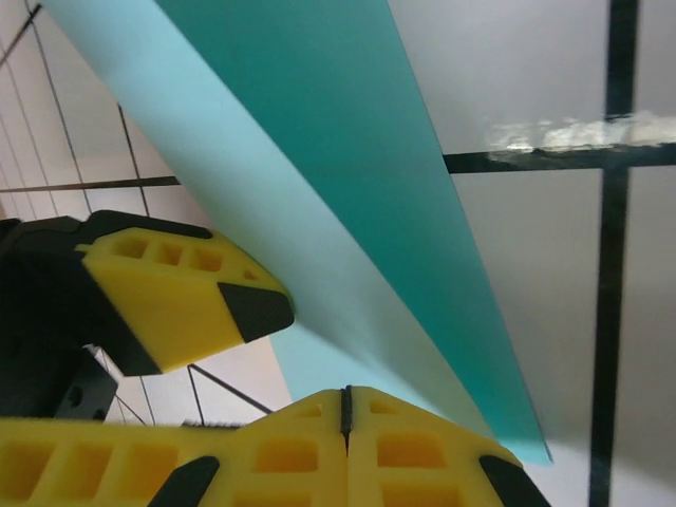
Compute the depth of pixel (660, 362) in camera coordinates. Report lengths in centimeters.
Somewhere near 7.0cm.
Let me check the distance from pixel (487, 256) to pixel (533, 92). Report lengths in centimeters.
Close to 3.2cm.
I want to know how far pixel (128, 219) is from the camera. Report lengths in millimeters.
Roughly 138mm from the viewpoint.
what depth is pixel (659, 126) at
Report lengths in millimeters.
Pixel (659, 126) sits about 61mm away.
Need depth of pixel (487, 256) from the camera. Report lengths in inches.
Maybe 3.4in.
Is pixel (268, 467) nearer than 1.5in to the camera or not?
no
